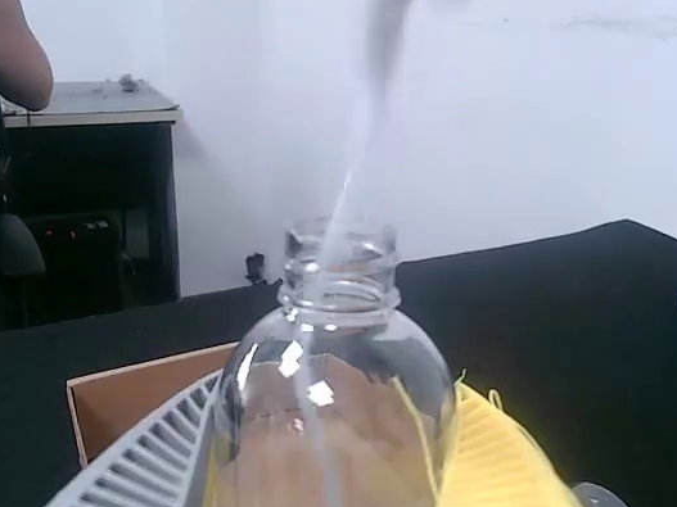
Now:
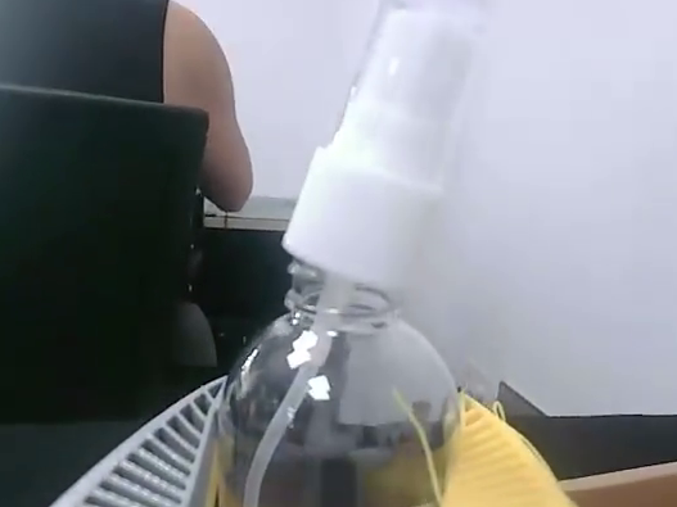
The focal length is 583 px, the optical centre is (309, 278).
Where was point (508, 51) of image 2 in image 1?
out of view
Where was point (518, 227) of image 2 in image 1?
[312, 138]
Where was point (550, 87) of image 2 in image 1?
[323, 12]
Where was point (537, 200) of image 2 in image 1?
[324, 114]
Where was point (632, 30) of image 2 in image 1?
out of view
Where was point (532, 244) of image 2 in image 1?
[324, 152]
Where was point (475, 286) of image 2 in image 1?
[287, 190]
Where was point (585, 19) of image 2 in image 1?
out of view
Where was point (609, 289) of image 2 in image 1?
[379, 188]
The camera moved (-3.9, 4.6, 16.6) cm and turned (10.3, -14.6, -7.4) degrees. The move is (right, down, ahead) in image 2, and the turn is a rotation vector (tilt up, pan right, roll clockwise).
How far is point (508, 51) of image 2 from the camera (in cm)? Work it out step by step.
Match in image 1: out of view, so can't triangulate
Estimated depth: about 119.0 cm
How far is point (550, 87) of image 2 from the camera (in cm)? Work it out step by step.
Match in image 1: (323, 12)
Lens distortion: small
Corrected for the turn = (323, 12) rotated by (-10.3, 14.6, 7.4) degrees = (498, 135)
Parallax in x = 498 - 550 = -52 px
Pixels from centre = 498 - 309 = 189 px
Depth = (focal length * move right - pixels from centre * move ahead) / parallax = (583 * (-3.9) - 189 * 16.6) / (-52) = (-2273.7 - 3137.4) / (-52) = -5411.1 / (-52) = 104.1 cm
